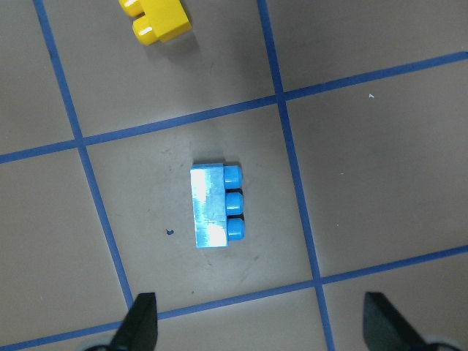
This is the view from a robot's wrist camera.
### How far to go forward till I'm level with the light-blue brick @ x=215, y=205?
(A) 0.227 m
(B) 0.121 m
A

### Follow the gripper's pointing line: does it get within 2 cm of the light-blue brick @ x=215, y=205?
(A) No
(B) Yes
A

